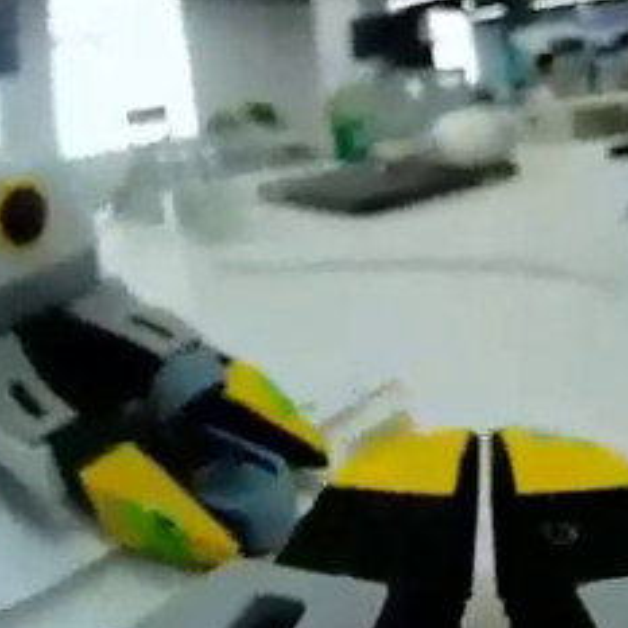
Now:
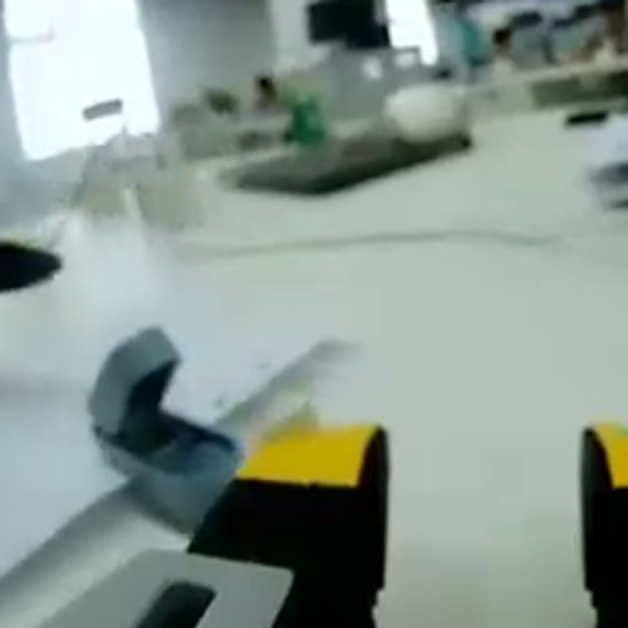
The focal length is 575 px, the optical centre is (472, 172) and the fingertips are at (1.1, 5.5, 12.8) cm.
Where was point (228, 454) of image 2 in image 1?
[273, 476]
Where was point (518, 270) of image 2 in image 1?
[565, 303]
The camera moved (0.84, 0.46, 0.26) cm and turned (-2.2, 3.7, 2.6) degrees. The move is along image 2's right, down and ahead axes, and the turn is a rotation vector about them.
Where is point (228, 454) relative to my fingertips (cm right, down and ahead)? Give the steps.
Same point in image 1: (273, 476)
Lens distortion: too large to triangulate
Depth by eye ≈ 13.6 cm
Right of the camera ≈ -6.8 cm
Down from the camera ≈ 7.9 cm
Offset = (right, down, depth) − fingertips = (-6.8, 7.9, 13.6) − (1.1, 5.5, 12.8) = (-7.9, 2.4, 0.8) cm
If I closed now, would that point be between the fingertips? no
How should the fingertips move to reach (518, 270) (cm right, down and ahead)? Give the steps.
Same point in image 1: (565, 303)
Lens distortion: too large to triangulate
Depth by eye ≈ 30.1 cm
Right of the camera = (x − centre x) × depth ÷ focal length = (518 − 472) × 30.1 ÷ 575 = 2.4 cm
Down from the camera = (y − centre y) × depth ÷ focal length = (270 − 172) × 30.1 ÷ 575 = 5.1 cm
Offset = (right, down, depth) − fingertips = (2.4, 5.1, 30.1) − (1.1, 5.5, 12.8) = (1.3, -0.4, 17.3) cm
If I closed now, would that point be between the fingertips? no
